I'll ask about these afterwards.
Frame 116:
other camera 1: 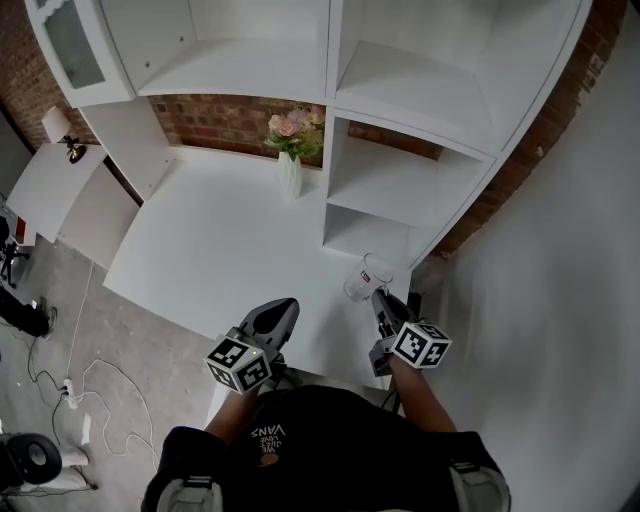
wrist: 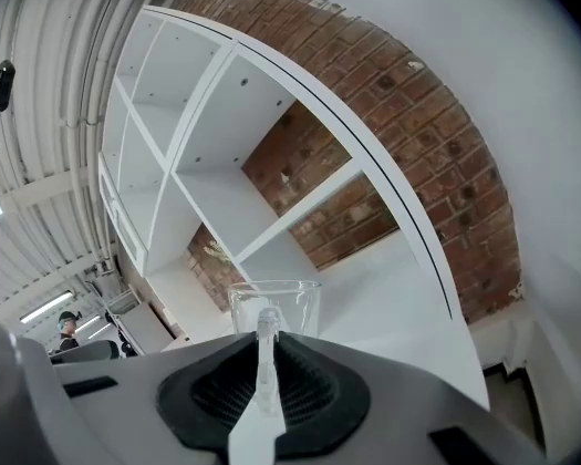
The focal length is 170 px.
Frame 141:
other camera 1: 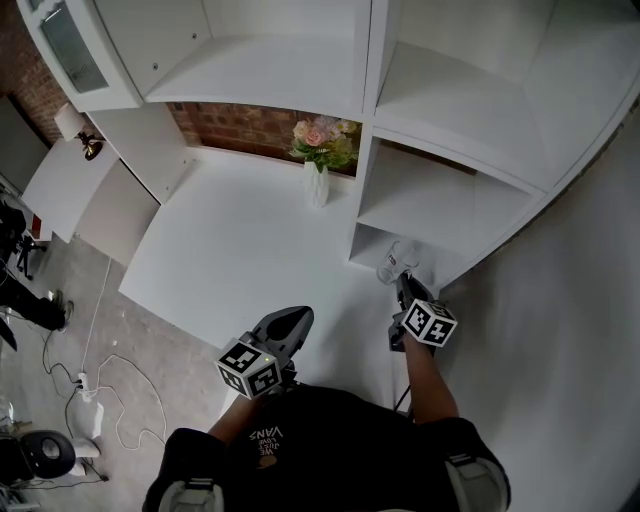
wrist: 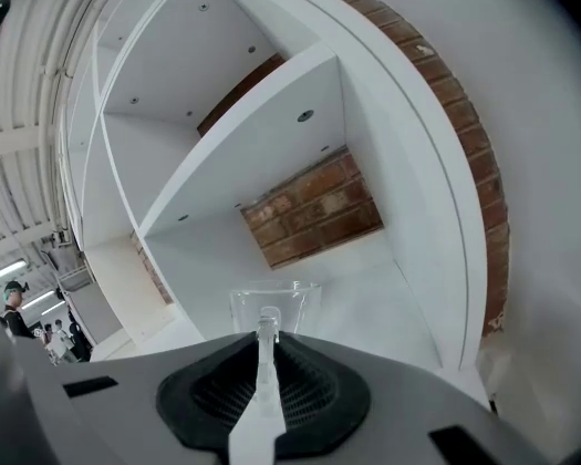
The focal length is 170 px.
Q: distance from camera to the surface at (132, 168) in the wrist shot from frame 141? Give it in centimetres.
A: Roughly 18.0 centimetres.
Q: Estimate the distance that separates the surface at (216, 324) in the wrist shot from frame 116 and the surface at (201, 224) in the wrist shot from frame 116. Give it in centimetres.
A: About 58.3 centimetres.
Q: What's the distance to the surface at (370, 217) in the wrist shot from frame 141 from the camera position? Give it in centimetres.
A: It's roughly 37.7 centimetres from the lens.
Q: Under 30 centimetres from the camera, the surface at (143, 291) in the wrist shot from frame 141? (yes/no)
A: no
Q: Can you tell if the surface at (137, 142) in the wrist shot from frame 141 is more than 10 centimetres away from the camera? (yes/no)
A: yes
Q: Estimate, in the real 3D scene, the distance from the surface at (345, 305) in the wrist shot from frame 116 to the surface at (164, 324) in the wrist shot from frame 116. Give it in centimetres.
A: Roughly 309.0 centimetres in a straight line.
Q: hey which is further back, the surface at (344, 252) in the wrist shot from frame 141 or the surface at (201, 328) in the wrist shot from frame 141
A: I'd go with the surface at (344, 252) in the wrist shot from frame 141.
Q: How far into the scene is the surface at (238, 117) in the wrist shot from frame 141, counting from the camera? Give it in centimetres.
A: Roughly 9.5 centimetres.
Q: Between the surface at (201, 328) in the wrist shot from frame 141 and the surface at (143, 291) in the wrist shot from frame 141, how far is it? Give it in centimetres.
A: approx 74.3 centimetres
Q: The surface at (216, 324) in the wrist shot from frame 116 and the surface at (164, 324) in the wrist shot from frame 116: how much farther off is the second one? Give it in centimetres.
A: Approximately 124.1 centimetres.
